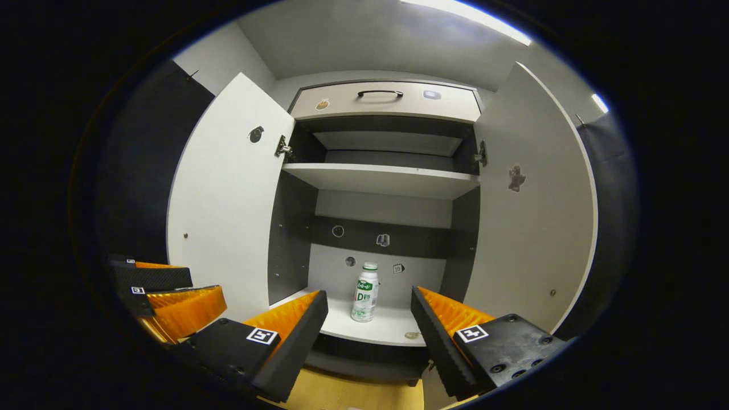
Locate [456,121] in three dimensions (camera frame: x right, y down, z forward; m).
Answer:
(0.222, -0.244, 0.353)

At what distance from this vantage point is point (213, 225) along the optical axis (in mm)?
223

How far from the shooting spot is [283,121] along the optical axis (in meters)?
0.367

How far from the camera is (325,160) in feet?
2.192

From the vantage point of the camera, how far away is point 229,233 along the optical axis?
26.1 cm

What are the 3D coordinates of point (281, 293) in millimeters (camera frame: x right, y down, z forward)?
(-249, 283, 443)

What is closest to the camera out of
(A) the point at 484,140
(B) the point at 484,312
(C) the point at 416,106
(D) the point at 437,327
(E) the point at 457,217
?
(D) the point at 437,327

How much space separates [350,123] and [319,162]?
23.4 cm

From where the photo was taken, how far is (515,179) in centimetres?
19.6

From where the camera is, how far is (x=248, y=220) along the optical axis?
12.27 inches

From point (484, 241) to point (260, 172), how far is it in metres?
0.477

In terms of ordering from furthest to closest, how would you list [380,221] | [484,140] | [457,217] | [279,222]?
[380,221] → [457,217] → [279,222] → [484,140]

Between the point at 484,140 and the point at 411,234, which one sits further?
the point at 411,234

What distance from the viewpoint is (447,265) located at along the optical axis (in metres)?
0.527

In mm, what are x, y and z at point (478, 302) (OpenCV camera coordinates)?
(207, 193, 242)

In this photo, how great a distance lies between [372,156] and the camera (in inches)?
25.39

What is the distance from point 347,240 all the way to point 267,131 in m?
0.455

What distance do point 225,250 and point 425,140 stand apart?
606mm

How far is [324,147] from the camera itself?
2.116 ft

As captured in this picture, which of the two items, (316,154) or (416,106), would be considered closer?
(416,106)

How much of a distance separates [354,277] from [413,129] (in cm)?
56.4

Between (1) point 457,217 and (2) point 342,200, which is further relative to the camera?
(2) point 342,200

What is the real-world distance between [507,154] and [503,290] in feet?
0.781
